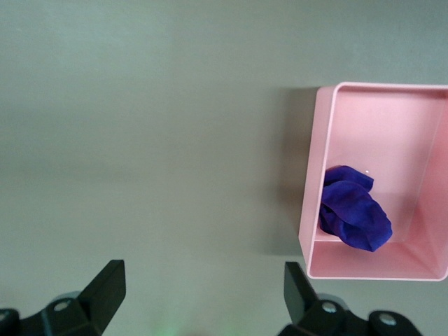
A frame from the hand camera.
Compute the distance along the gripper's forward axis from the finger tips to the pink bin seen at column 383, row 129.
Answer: 32.0 centimetres
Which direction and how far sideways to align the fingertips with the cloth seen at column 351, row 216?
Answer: Right 23.6 centimetres
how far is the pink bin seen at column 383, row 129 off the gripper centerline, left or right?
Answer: Right 29.2 centimetres
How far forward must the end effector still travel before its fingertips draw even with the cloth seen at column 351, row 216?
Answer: 30.6 centimetres
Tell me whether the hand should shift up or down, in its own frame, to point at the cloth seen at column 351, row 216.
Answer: Down
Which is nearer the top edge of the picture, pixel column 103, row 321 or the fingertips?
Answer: The fingertips
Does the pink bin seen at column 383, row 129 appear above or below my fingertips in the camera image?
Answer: Above
